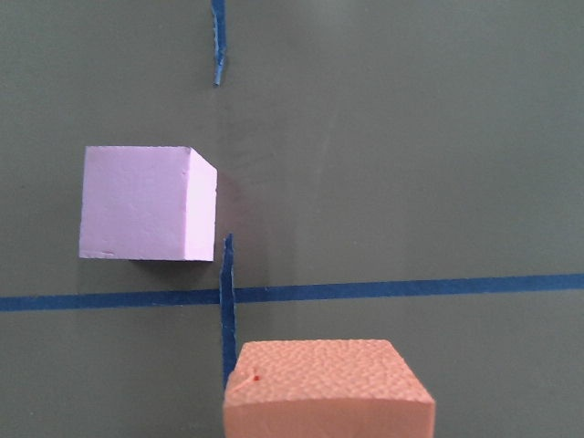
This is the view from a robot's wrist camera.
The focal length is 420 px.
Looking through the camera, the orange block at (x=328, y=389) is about 0.126 meters away.
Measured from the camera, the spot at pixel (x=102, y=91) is 0.304 meters away.
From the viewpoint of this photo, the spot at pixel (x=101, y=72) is 0.306 meters away.
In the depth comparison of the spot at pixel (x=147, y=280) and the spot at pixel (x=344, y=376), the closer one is the spot at pixel (x=344, y=376).
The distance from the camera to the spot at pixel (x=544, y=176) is 0.280 meters.
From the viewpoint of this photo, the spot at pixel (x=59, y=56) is 0.310 meters away.
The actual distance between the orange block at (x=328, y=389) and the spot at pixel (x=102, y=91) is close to 0.272 meters.
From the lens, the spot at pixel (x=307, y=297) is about 0.278 meters away.
